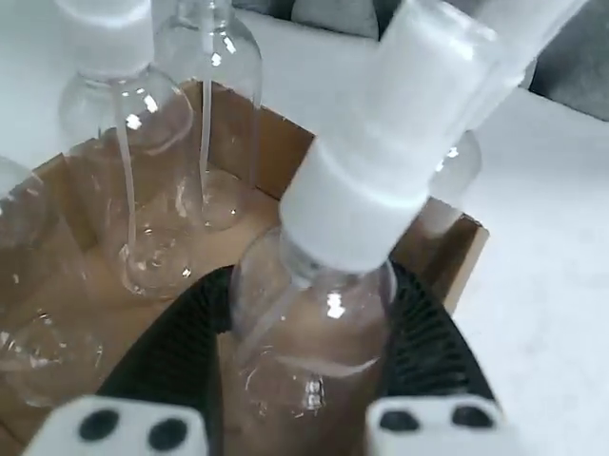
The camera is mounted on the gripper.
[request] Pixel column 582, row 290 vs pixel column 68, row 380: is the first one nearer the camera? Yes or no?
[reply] no
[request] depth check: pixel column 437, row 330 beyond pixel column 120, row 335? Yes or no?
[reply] no
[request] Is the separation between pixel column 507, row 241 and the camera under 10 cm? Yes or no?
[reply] no
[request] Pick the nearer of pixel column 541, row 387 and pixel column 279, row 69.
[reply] Pixel column 541, row 387 is closest.
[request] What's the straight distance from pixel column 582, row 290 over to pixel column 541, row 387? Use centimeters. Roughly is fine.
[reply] It comes to 8 cm.
